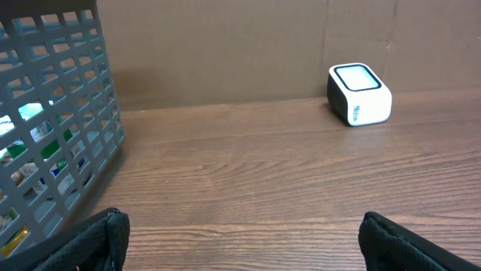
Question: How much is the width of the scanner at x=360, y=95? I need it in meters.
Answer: 0.116

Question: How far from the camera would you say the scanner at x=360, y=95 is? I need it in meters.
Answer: 0.453

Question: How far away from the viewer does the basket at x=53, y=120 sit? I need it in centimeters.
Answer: 24.7

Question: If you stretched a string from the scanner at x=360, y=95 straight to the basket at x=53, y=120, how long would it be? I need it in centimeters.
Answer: 46.6

